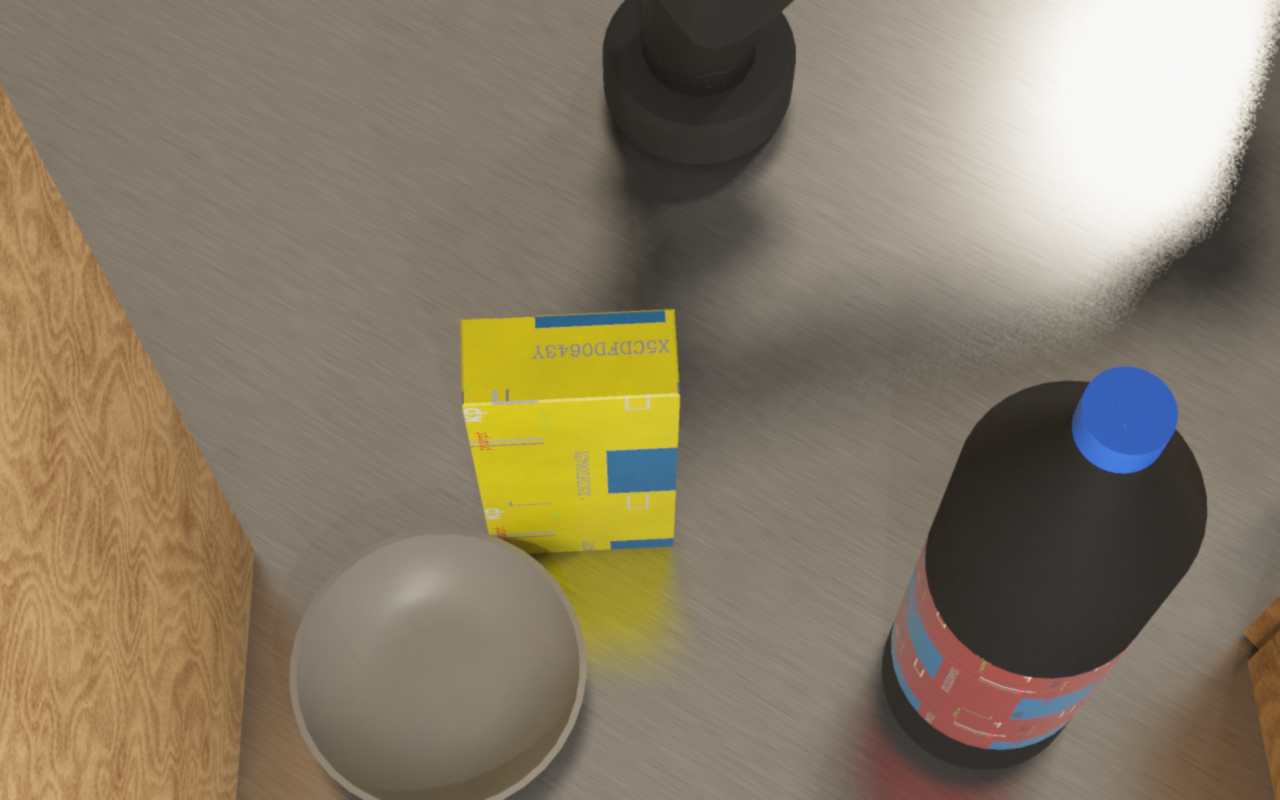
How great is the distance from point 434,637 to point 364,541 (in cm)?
5.9

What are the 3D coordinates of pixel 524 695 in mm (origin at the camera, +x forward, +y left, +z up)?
(919, 52, -132)

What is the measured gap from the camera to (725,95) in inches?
39.53

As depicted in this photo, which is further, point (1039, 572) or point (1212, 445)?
point (1212, 445)

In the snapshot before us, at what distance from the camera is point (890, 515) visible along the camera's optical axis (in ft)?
3.140

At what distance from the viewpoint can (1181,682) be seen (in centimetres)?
92.6

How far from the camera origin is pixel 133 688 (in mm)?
723

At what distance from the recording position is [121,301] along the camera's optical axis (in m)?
1.000

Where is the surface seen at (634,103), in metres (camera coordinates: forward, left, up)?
(1.003, 0.003, 0.145)

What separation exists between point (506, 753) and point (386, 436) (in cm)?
16.6

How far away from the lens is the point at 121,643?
707 millimetres

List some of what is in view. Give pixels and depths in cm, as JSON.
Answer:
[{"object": "bottle", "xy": [1042, 565], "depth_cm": 68.7}, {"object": "bowl", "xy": [438, 668], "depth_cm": 92.5}]

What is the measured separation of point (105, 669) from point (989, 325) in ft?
1.581

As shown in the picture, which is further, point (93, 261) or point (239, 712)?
point (239, 712)

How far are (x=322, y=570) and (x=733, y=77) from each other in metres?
0.308

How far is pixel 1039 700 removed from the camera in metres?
0.798

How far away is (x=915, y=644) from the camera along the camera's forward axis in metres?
0.831

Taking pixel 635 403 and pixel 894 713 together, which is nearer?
pixel 635 403
